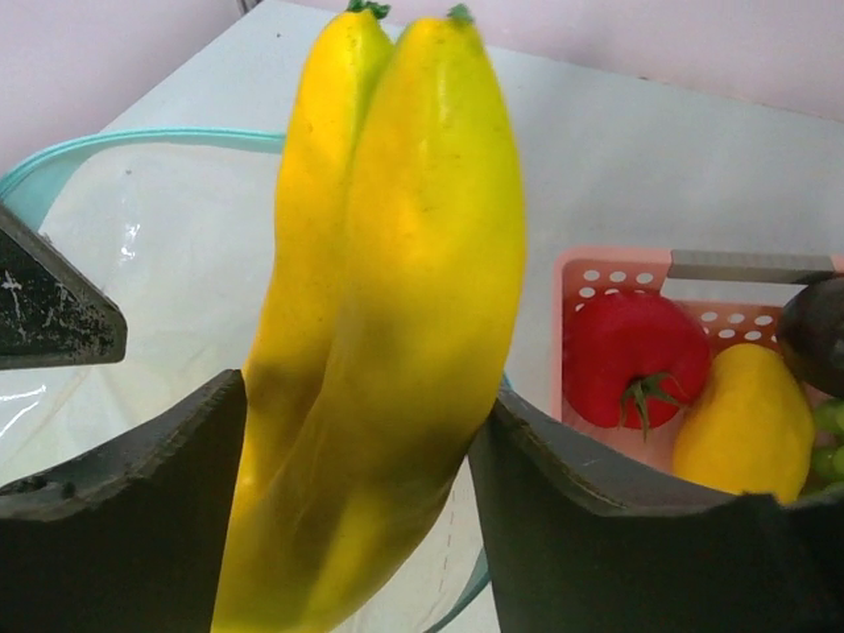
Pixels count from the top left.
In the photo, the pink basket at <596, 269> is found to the right of the gripper.
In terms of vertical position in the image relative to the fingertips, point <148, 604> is further down.
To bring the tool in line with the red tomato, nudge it right.
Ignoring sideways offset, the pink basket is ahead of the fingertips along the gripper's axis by 6.0 in.
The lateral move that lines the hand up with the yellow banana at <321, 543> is 0.3 in left.
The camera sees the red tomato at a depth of 12.1 in.
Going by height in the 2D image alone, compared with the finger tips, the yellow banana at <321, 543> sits lower.
